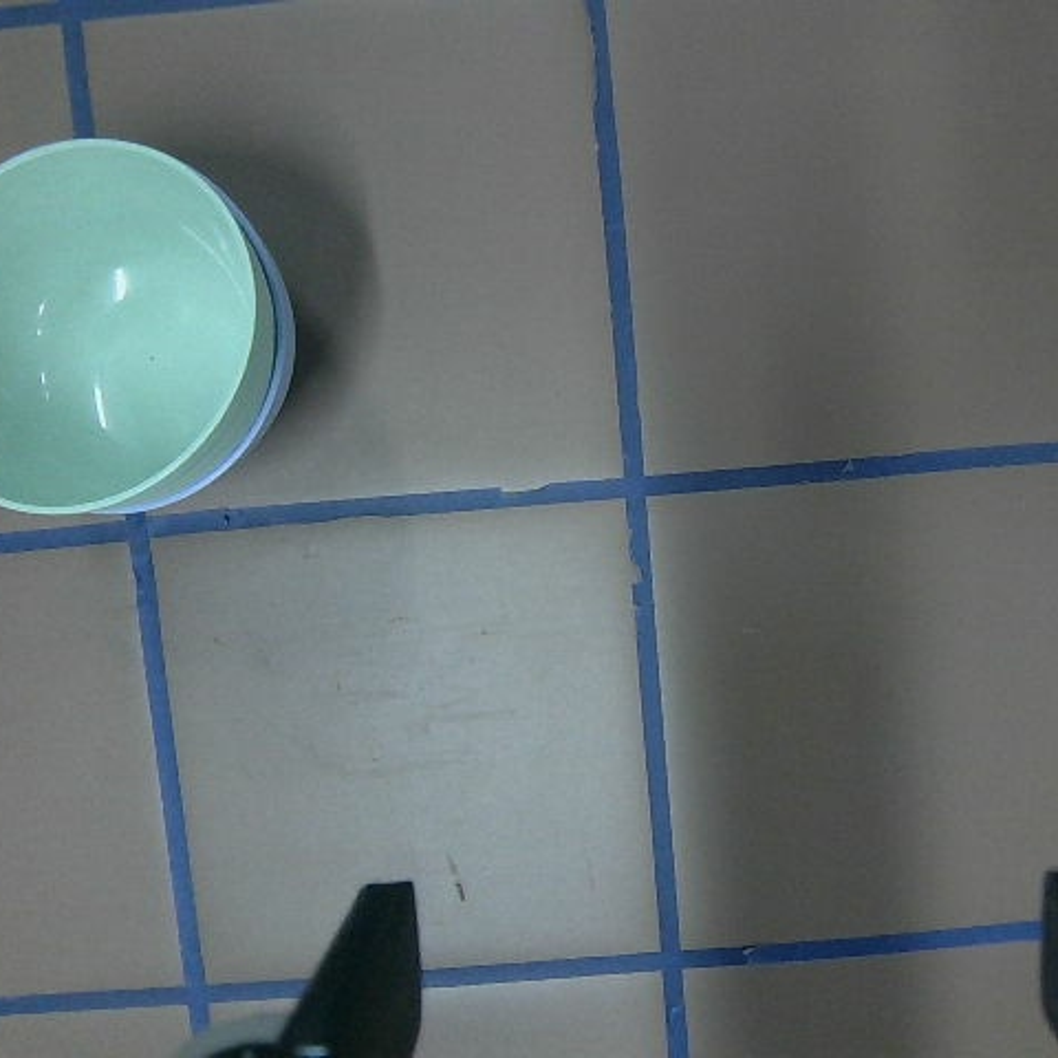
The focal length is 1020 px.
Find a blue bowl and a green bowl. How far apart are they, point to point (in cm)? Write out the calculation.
Blue bowl: at (276, 364), depth ≈ 42.6 cm
Green bowl: at (87, 320), depth ≈ 46.9 cm
Offset across the image ≈ 10.7 cm
Depth offset = 46.9 - 42.6 = 4.3 cm
Total distance = √(offset across the image² + depth offset²) = √(10.7² + 4.3²) = 11.5 cm
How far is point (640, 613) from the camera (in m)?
0.491
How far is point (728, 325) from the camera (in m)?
0.478
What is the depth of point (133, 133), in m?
0.469
